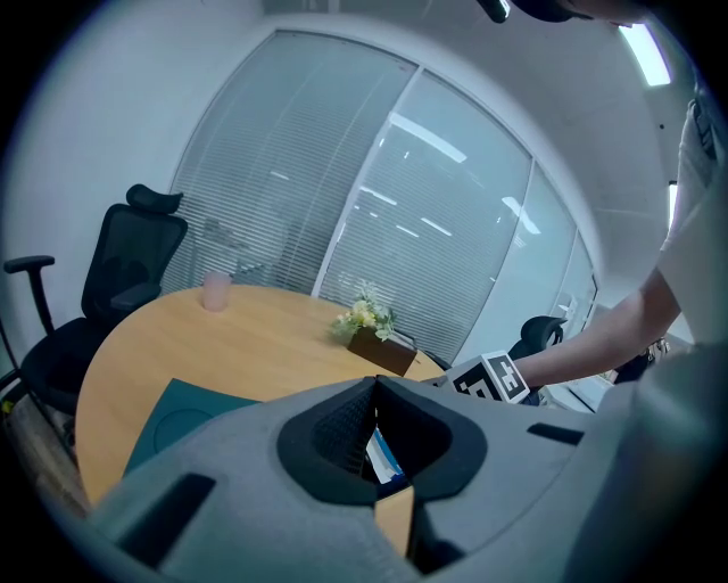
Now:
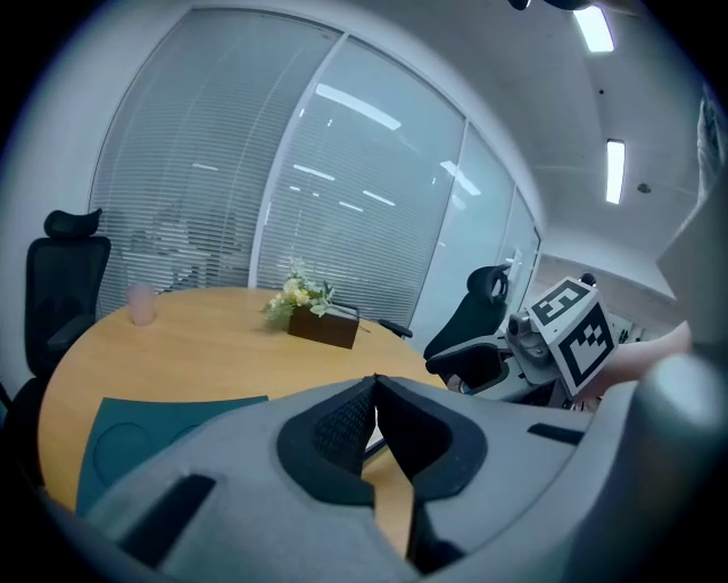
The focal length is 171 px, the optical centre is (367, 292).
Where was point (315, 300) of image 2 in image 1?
[380, 324]
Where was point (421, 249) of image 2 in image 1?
[478, 287]
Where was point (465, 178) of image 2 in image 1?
[529, 218]
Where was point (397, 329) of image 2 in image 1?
[442, 364]
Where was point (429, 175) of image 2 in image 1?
[495, 214]
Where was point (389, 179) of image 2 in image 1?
[456, 214]
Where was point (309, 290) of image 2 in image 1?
[376, 314]
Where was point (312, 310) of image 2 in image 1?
[376, 333]
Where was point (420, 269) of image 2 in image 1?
[473, 306]
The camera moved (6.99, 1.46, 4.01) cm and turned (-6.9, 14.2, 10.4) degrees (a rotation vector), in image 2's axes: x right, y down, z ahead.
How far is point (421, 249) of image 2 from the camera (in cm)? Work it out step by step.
Same point in image 1: (478, 287)
Lens distortion: too large to triangulate
Depth by eye ≈ 113.5 cm
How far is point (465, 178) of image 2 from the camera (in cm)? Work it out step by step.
Same point in image 1: (529, 218)
Lens distortion: too large to triangulate
Depth by eye ≈ 112.1 cm
